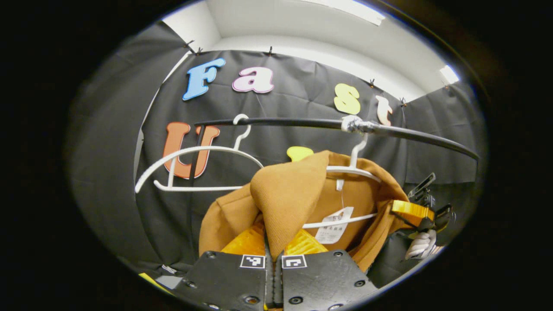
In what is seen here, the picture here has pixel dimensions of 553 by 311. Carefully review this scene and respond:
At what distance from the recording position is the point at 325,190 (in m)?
0.179

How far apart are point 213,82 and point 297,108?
1.569 feet

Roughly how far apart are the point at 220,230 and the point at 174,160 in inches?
4.97

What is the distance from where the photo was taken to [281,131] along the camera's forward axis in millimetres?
599

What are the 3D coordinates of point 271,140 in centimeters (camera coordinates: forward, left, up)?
(59.2, 1.5, 8.7)

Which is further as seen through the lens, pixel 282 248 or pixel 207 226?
pixel 207 226

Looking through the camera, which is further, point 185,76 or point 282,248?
point 185,76

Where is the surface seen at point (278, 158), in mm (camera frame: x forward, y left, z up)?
(585, -11, 0)

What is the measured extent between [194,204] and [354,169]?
664mm

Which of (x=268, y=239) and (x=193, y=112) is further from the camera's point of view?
(x=193, y=112)

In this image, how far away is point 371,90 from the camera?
2.157 ft

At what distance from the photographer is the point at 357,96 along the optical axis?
639 mm

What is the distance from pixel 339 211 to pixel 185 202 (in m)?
0.689

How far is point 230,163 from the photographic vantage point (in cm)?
57.3

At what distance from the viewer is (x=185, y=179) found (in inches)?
21.72

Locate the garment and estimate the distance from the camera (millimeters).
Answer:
(285, 194), 117 millimeters

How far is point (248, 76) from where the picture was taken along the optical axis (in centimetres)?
61.0

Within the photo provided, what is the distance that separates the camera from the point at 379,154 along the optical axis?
646 mm
